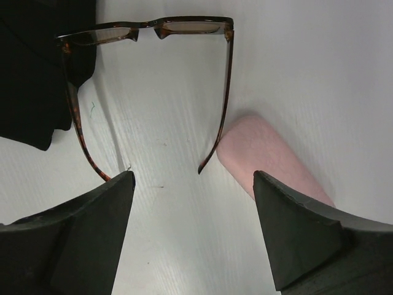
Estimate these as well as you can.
[INFO] side offset the brown-tinted sunglasses located at x=150, y=25: left 3.4 centimetres
[INFO] fingertips to the pink case located at x=270, y=162: 10.5 centimetres
[INFO] the brown-tinted sunglasses located at x=150, y=25 depth estimate: 19.1 centimetres
